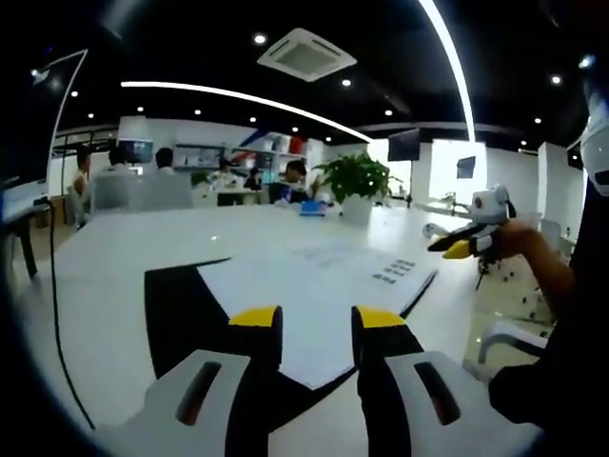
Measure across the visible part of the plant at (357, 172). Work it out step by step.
Real size ≈ 17.7 cm
Endpoints: (355, 155), (360, 195)
Size in the image = sqrt((360 - 355)^2 + (195 - 155)^2) = 40 px
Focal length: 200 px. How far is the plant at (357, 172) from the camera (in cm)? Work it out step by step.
Distance = focal length * real size / size in the image = 200 * 17.7 / 40 = 88.5 cm
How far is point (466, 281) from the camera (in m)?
0.318
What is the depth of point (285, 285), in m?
0.299
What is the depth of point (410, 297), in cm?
25.5
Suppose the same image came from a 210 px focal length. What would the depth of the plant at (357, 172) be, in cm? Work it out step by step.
Distance = focal length * real size / size in the image = 210 * 17.7 / 40 = 92.9 cm
